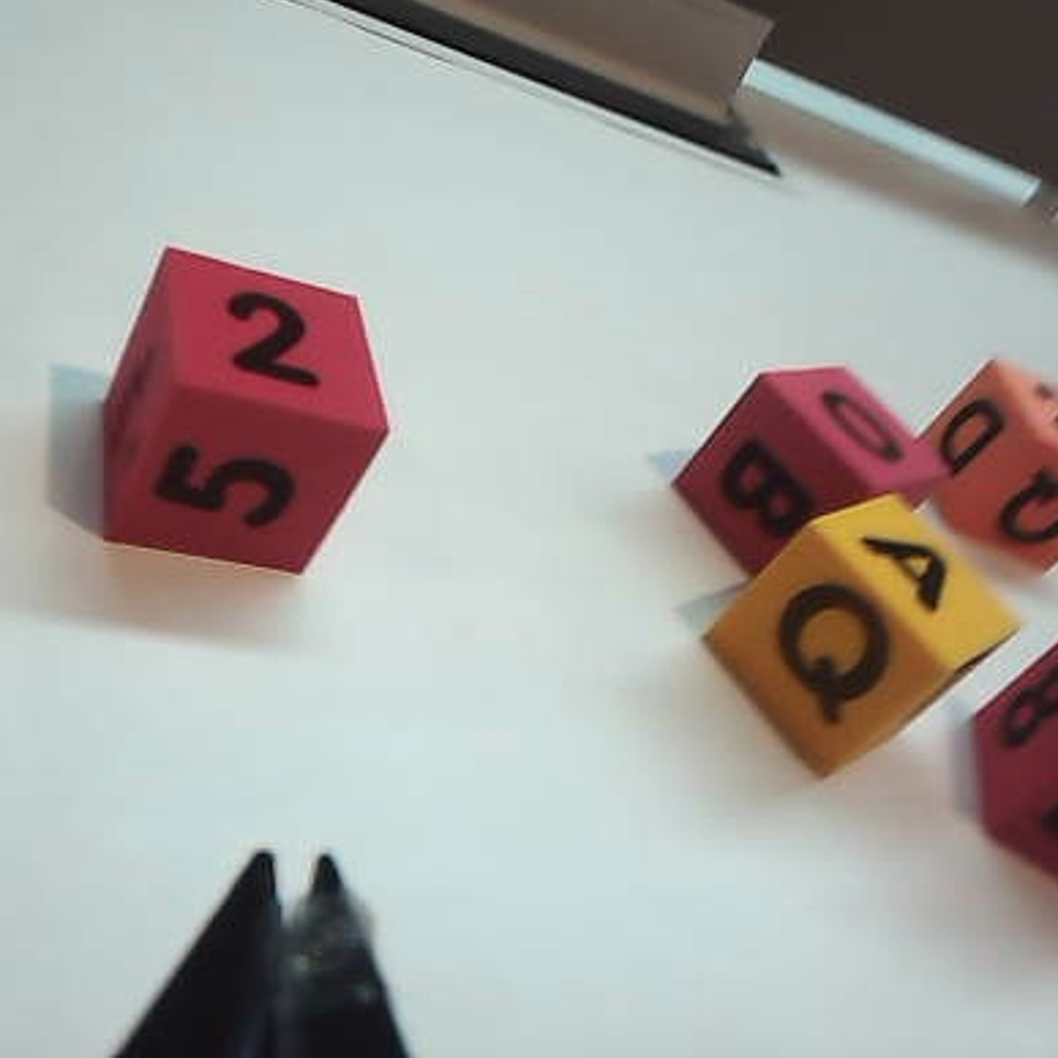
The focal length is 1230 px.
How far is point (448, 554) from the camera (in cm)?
33.6
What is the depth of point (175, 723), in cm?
25.7
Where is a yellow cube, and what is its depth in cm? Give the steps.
Pixel: (868, 614)
Edges: (762, 706), (950, 544)
Apparent size = √((950 - 762)² + (706 - 544)²) = 248 px
Actual size ≈ 7.1 cm
Distance from the camera = focal length · actual size / apparent size = 1230 · 7.1 / 248 = 35.2 cm
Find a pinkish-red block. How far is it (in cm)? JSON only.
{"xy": [244, 418], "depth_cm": 26.6}
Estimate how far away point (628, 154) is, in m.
0.640
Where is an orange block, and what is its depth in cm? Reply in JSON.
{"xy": [1037, 464], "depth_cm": 46.4}
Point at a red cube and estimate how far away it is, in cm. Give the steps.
Pixel: (808, 445)
Edges: (728, 550), (876, 402)
Apparent size = √((876 - 728)² + (550 - 402)²) = 209 px
Actual size ≈ 7.0 cm
Distance from the camera = focal length · actual size / apparent size = 1230 · 7.0 / 209 = 41.2 cm
